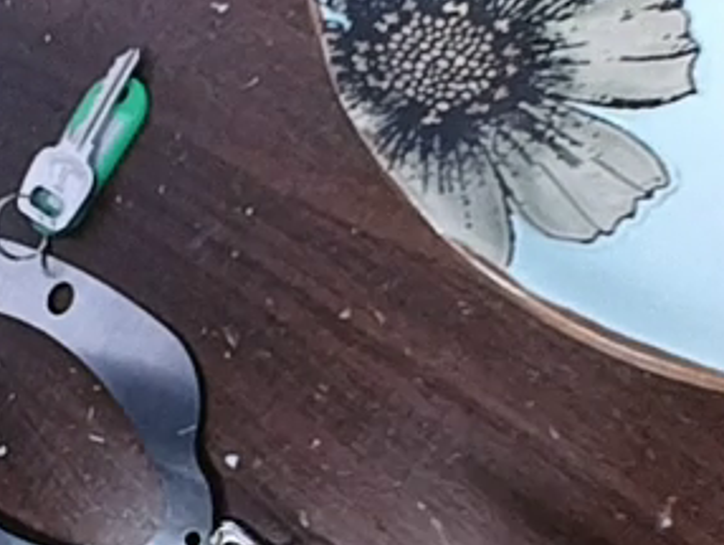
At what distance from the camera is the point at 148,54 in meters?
0.224

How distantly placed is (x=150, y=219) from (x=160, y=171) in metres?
0.013

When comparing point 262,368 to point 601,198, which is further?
point 262,368

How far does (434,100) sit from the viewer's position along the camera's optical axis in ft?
0.563

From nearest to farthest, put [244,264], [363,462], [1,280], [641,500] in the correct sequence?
[641,500]
[363,462]
[244,264]
[1,280]

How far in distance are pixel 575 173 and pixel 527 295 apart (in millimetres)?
30

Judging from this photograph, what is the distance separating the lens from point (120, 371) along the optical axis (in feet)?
0.660

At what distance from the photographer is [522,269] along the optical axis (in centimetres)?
14.9

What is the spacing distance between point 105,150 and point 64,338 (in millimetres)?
50

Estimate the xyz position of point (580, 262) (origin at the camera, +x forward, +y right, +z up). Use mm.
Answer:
(150, 39, 2)

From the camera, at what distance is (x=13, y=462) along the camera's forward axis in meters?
0.208

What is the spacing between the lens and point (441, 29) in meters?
0.179

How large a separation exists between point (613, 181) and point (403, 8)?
0.059m

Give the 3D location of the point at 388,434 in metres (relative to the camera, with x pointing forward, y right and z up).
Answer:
(0.174, 0.006, -0.033)

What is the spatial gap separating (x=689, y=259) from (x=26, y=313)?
0.164 meters

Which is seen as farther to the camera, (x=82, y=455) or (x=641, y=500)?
(x=82, y=455)

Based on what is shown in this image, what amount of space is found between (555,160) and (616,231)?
0.019 meters

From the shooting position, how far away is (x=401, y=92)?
0.171 meters

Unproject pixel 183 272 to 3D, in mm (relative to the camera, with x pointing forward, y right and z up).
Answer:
(202, -42, 0)

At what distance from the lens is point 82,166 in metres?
0.216

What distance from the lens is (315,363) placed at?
184mm

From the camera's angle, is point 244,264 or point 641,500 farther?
point 244,264

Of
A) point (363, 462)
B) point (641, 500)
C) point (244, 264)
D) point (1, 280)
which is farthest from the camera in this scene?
point (1, 280)
